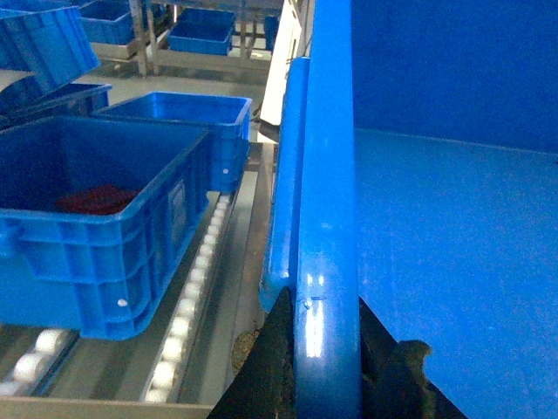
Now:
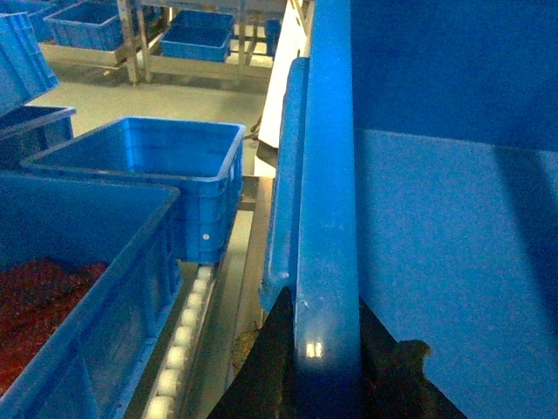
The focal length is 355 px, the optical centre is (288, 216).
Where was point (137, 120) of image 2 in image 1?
[162, 95]
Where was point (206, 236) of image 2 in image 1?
[225, 171]
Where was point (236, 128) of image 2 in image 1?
[244, 101]
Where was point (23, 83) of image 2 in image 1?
[77, 61]
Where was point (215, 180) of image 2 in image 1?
[234, 125]
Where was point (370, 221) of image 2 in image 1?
hidden
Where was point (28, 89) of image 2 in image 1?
[79, 66]
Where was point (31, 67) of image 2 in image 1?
[81, 49]
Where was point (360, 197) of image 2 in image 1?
hidden
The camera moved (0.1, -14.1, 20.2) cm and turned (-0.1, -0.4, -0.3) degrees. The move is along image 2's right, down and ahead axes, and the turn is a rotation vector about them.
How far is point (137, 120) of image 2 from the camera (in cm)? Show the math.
Same point in image 1: (162, 95)
Lens distortion: small
With the camera's turn undone = (162, 95) rotated by (0.1, 0.4, 0.3) degrees = (165, 94)
Disparity in x = 165 - 137 = 28 px
Pixels from centre = 165 - 288 = -123 px
Depth = (focal length * move right - pixels from centre * move ahead) / disparity = (355 * 0.1 - (-123) * 20.2) / 28 = (35.5 - (-2484.6)) / 28 = 2520.1 / 28 = 90.0 cm
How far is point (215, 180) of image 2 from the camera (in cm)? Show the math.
Same point in image 1: (234, 125)
Lens distortion: small
With the camera's turn undone = (234, 125) rotated by (0.1, 0.4, 0.3) degrees = (237, 124)
Disparity in y = 124 - 180 = -56 px
Pixels from centre = 124 - 216 = -92 px
Depth = (focal length * move down - pixels from centre * move ahead) / disparity = (355 * (-14.1) - (-92) * 20.2) / (-56) = (-5005.5 - (-1858.4)) / (-56) = -3147.1 / (-56) = 56.2 cm
